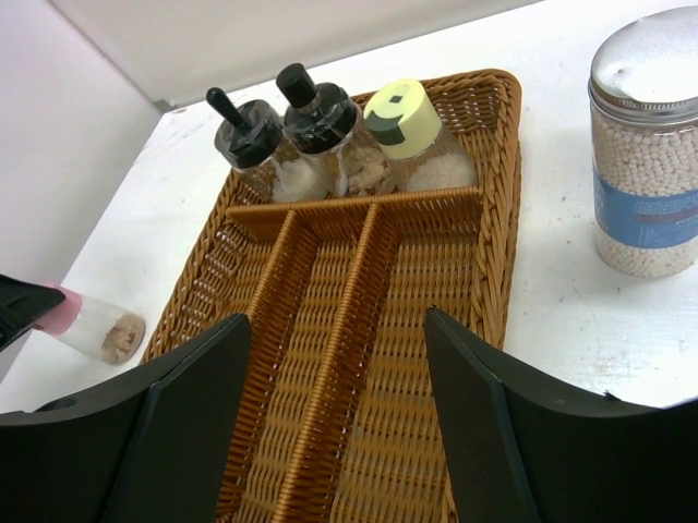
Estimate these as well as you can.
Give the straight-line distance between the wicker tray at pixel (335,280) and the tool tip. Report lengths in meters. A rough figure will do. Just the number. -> 0.24
